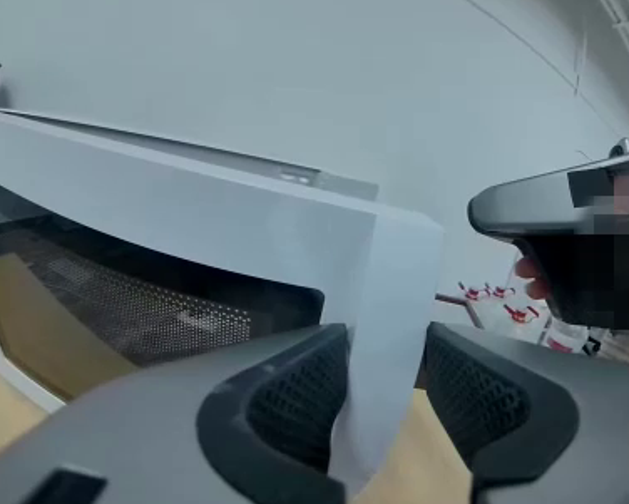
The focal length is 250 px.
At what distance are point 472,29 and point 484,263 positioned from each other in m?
1.57

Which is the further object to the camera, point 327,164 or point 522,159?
point 522,159

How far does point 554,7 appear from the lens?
82.3 centimetres

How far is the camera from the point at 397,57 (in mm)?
968

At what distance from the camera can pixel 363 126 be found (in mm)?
1085

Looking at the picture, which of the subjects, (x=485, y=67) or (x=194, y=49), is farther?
(x=485, y=67)

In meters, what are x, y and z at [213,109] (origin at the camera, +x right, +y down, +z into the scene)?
(-0.457, -0.573, 0.982)

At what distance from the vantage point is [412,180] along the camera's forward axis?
3.997ft

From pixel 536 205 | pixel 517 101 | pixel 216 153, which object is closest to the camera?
pixel 536 205

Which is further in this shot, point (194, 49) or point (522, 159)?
point (522, 159)

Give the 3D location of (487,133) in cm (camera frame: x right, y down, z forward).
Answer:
(102.2, -70.6, 117.2)

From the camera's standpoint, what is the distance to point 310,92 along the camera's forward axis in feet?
3.28

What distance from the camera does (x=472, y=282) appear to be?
1.56m

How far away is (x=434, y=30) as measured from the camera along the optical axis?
0.92 meters

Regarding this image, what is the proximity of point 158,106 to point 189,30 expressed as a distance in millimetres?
346

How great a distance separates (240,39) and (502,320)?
1.96 m

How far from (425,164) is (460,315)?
1061 mm

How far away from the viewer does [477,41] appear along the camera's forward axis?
3.106ft

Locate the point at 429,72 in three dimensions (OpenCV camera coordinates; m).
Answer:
(0.552, -0.926, 1.007)

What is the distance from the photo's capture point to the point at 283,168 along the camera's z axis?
28.7 centimetres

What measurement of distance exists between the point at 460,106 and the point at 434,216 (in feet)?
2.20

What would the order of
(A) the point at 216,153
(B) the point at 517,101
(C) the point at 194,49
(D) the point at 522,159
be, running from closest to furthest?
(A) the point at 216,153, (C) the point at 194,49, (B) the point at 517,101, (D) the point at 522,159

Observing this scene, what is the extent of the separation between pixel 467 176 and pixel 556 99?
116.6 centimetres
